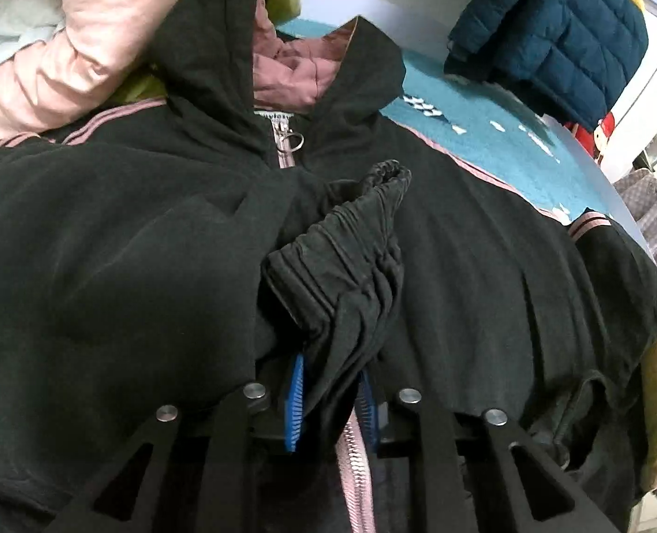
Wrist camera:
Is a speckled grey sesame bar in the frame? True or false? False.
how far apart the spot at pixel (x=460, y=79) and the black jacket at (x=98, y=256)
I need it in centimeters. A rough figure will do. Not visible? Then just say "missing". Roughly 80cm.
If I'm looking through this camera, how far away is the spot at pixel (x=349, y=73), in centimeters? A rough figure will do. Roughly 22cm.
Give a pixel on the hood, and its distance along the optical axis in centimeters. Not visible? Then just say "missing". (x=219, y=47), 15cm
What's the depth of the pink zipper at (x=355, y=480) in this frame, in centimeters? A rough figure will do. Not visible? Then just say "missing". Roughly 9cm.
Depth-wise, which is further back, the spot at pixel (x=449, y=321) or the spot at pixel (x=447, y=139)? The spot at pixel (x=447, y=139).
